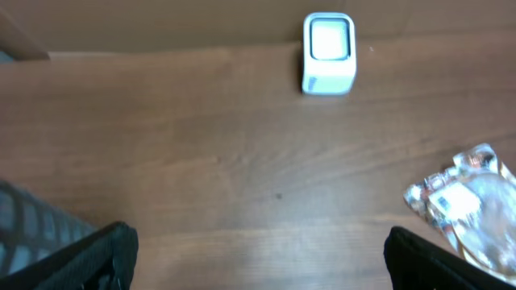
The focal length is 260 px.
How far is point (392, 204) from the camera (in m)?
0.409
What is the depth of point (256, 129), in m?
0.467
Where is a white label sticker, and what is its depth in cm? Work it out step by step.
Position in the image: (454, 200)
Edges: (439, 210), (473, 193)
Size in pixels = √((473 − 439)² + (210 − 193)²) = 38 px
Physical size ≈ 5.4 cm
Distance from the camera = focal length × physical size ÷ size in pixels = 260 × 5.4 ÷ 38 = 36.9 cm
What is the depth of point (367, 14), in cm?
51.4
